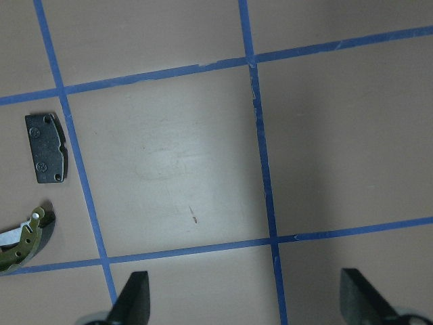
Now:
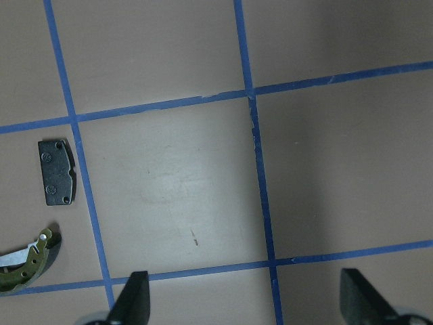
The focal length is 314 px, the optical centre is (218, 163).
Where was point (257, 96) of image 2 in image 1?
[258, 64]
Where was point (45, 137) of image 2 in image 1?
[33, 111]
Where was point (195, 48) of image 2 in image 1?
[190, 11]
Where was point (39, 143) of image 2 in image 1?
[26, 117]
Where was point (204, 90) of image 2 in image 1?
[201, 58]
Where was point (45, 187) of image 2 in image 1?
[35, 164]
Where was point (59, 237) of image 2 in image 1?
[53, 216]
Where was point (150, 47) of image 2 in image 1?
[142, 11]
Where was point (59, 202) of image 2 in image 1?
[50, 180]
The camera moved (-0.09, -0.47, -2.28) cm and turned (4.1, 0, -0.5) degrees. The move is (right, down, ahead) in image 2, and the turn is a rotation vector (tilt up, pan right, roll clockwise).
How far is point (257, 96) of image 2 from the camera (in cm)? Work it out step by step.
In image 1: (258, 64)
Lens distortion: small
With the camera's turn undone = (258, 64) rotated by (-4.1, 0, 0.5) degrees = (258, 89)
Parallax in y = 89 − 96 = -7 px, too small to triangulate
Estimated depth ≈ 40.6 cm
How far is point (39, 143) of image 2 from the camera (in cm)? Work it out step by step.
In image 1: (26, 117)
Lens distortion: small
With the camera's turn undone = (26, 117) rotated by (-4.1, 0, 0.5) degrees = (28, 138)
Parallax in x = 28 − 39 = -11 px
Pixels from centre = 28 − 218 = -190 px
Depth = (focal length × move right − pixels from centre × move ahead) ÷ parallax = (314 × (-0.09) − (-190) × (-2.28)) ÷ (-11) = (-28.26 − 433.2) ÷ (-11) = -461.46 ÷ (-11) = 42.0 cm
